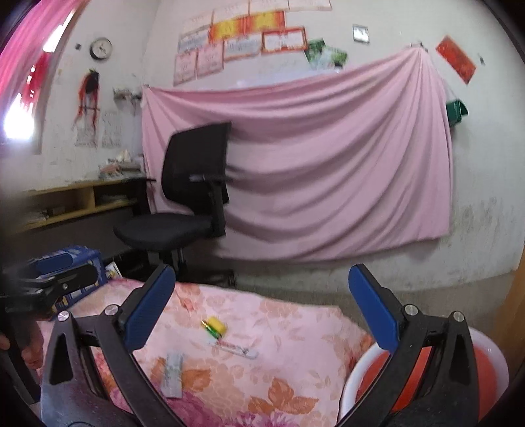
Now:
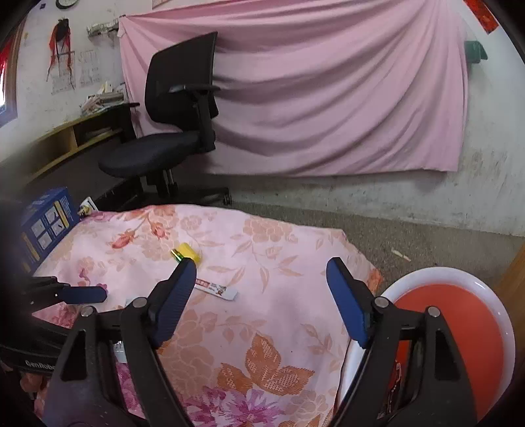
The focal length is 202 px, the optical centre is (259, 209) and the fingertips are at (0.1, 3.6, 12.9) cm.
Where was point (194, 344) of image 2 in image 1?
[228, 385]
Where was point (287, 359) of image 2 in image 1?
[298, 392]
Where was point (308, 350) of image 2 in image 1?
[313, 386]
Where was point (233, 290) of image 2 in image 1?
[254, 351]
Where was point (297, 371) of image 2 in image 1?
[306, 399]
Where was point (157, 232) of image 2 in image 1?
[186, 306]
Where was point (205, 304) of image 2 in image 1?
[233, 360]
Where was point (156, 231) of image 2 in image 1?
[185, 304]
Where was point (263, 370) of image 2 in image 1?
[282, 399]
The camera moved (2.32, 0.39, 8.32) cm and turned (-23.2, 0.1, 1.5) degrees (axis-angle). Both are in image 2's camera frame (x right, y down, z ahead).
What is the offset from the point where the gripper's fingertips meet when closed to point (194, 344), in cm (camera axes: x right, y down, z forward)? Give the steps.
In image 1: (228, 385)
Lens distortion: too large to triangulate
Depth ≈ 13.1 cm
Right of the camera ≈ -5.3 cm
Down from the camera ≈ 10.9 cm
Offset = (right, down, depth) - fingertips = (-5.3, 10.9, 13.1) - (0.1, 3.6, 12.9) = (-5.4, 7.3, 0.2) cm
Would closing now pinch that exact spot? no
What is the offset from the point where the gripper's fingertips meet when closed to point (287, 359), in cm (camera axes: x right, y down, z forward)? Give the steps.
In image 1: (298, 392)
Lens distortion: too large to triangulate
Depth ≈ 12.1 cm
Right of the camera ≈ 2.2 cm
Down from the camera ≈ 11.3 cm
Offset = (right, down, depth) - fingertips = (2.2, 11.3, 12.1) - (0.1, 3.6, 12.9) = (2.1, 7.7, -0.8) cm
Would closing now pinch that exact spot? no
